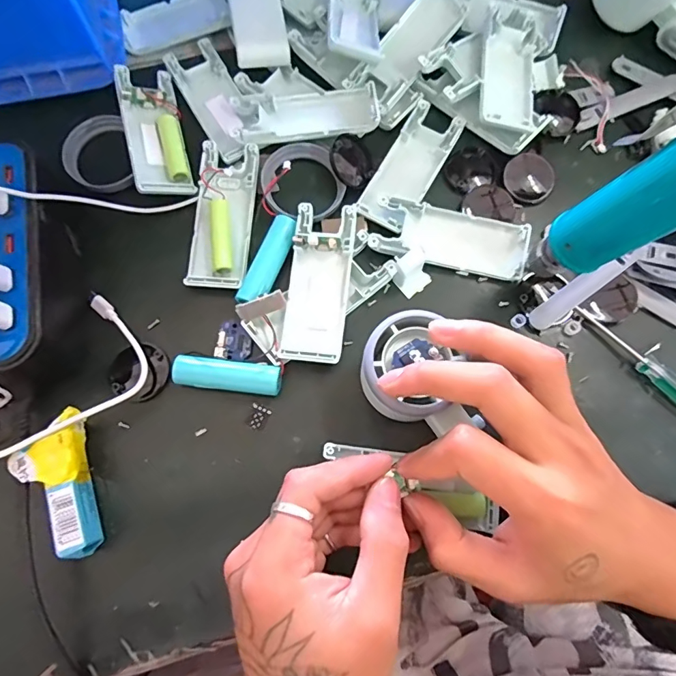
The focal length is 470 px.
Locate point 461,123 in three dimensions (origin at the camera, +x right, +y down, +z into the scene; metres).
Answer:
(0.090, -0.157, 0.342)

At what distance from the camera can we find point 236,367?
29.4cm

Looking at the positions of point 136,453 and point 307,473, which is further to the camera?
point 136,453

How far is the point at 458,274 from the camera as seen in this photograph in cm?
32.3

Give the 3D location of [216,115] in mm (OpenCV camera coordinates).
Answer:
(-91, -167, 351)

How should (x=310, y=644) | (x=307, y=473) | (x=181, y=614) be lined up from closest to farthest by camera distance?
(x=310, y=644), (x=307, y=473), (x=181, y=614)

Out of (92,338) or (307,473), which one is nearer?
(307,473)

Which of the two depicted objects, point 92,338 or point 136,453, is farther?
point 92,338

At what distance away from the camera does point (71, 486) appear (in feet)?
0.870

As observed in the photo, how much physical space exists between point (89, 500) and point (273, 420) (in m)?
0.116

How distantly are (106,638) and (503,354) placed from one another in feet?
0.889

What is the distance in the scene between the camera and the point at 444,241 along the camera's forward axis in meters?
0.318

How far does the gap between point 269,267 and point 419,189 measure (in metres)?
0.121

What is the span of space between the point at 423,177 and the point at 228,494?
25.4 cm

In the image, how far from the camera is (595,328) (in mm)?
312

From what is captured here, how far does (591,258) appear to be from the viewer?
0.241 metres

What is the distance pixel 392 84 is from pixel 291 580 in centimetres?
33.2

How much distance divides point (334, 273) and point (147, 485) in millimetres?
178

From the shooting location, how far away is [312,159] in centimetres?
34.3

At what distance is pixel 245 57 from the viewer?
34.5 cm

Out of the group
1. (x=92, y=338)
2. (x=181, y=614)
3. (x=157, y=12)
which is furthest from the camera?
(x=157, y=12)

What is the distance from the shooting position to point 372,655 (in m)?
0.205

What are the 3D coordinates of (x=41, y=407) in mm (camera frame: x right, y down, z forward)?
(-199, 47, 312)
